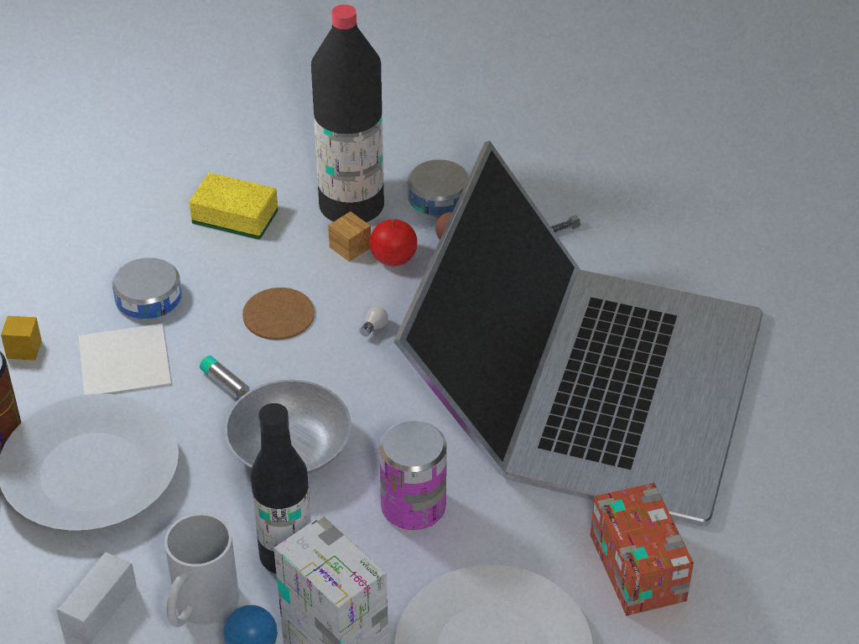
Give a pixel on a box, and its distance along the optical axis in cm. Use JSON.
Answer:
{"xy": [641, 548], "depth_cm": 185.2}

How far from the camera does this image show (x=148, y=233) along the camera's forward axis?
2.307m

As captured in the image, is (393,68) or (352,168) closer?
(352,168)

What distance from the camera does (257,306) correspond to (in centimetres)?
220.4

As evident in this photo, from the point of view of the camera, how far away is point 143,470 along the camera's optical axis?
2.012 metres

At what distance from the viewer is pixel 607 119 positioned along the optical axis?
2.479 metres

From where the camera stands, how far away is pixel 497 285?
2079 mm

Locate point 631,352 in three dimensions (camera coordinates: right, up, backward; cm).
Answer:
(24.7, -3.8, -213.5)

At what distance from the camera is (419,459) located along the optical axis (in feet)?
6.188

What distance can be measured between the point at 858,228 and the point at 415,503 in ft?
2.557

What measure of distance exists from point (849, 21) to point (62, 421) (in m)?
1.353

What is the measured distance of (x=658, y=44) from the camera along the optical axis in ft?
8.552

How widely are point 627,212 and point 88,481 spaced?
81.0 cm

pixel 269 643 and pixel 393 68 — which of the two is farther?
pixel 393 68

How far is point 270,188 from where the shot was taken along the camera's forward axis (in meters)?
2.311

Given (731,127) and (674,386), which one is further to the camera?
(731,127)

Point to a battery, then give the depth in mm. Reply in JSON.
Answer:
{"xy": [224, 376], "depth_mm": 2096}

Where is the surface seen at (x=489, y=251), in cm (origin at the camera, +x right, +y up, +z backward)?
(7.2, 8.4, -208.2)

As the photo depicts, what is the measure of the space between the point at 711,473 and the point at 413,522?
35.1 centimetres
